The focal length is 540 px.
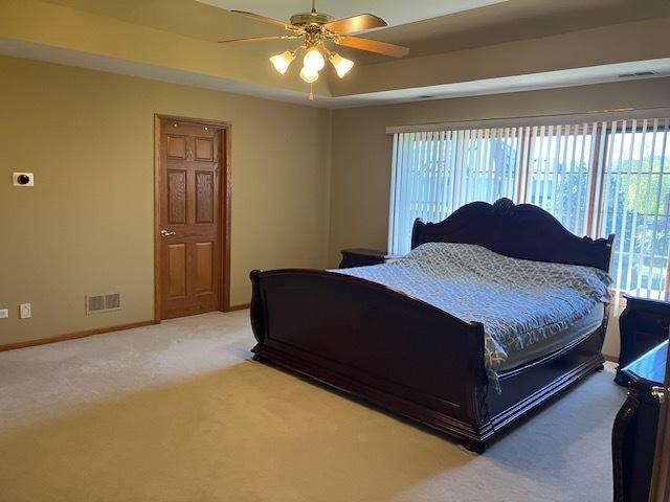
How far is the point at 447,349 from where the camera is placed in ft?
10.2

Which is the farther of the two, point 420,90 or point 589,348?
point 420,90

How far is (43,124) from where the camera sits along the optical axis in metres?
4.48

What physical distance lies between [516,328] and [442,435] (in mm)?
769

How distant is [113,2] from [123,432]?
3.00 metres

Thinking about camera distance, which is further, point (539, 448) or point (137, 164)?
point (137, 164)

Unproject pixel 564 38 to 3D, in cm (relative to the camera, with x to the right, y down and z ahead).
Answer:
(174, -162, 411)

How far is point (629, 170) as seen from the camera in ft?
14.4

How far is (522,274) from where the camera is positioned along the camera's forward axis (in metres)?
4.46

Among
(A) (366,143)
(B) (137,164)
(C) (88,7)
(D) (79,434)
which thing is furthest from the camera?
(A) (366,143)

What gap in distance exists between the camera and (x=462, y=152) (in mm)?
5395

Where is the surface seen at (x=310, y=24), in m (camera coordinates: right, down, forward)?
(-0.13, -1.21, 2.89)

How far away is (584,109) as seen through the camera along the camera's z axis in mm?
4605

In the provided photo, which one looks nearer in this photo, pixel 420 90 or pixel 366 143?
pixel 420 90

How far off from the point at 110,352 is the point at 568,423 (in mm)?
3501

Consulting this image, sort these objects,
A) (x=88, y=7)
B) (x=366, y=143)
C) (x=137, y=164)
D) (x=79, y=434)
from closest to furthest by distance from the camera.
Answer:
(x=79, y=434)
(x=88, y=7)
(x=137, y=164)
(x=366, y=143)

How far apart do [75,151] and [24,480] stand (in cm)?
297

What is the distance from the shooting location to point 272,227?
20.8ft

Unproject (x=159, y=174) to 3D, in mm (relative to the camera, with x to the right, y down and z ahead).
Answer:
(-1707, -749, 5277)

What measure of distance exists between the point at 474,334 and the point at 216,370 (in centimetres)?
213

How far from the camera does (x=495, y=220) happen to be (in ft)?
16.3

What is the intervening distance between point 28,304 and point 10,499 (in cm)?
246

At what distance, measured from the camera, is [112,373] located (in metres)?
4.01
